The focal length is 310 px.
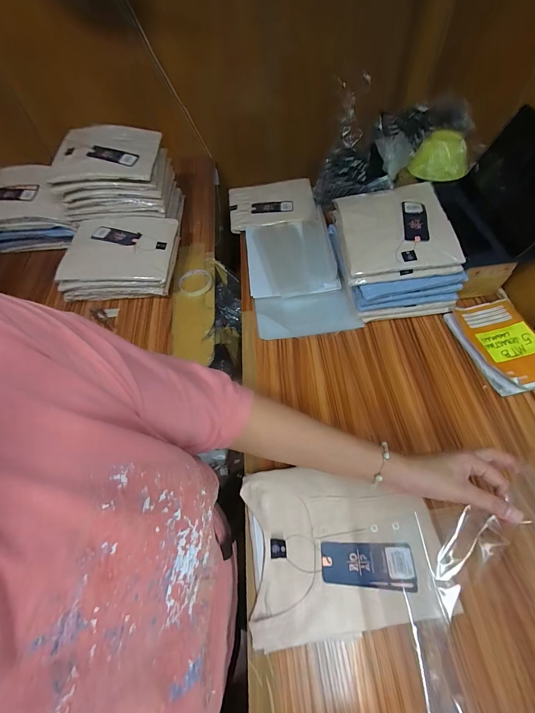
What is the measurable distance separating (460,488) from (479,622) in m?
0.28

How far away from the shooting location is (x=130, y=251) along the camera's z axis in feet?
2.46

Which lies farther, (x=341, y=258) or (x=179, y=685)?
(x=341, y=258)

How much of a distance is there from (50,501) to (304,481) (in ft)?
1.25

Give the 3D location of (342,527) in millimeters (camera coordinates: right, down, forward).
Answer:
(108, 245, 443)

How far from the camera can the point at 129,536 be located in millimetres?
197

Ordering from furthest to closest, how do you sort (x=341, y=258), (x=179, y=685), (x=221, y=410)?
(x=341, y=258), (x=221, y=410), (x=179, y=685)

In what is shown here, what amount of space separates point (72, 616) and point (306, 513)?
0.35 meters

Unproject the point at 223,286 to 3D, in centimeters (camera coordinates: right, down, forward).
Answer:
(-12.0, -19.3, 85.0)

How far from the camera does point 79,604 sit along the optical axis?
17.2 centimetres

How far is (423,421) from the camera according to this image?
56.6cm

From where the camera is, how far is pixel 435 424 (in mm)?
560

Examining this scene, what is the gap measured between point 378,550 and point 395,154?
77.3 cm

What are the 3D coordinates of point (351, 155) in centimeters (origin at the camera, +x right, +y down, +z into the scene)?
(21.9, -52.4, 80.4)

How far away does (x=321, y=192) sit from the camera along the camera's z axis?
2.924ft

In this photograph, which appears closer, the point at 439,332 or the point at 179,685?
the point at 179,685

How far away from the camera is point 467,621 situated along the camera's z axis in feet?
1.43

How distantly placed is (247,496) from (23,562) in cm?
37.0

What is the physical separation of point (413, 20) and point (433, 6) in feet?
0.16

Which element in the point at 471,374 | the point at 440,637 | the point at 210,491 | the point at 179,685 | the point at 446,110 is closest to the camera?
the point at 179,685

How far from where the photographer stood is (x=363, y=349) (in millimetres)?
635

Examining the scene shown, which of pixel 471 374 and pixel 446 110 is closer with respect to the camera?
pixel 471 374

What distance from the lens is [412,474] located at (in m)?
0.33
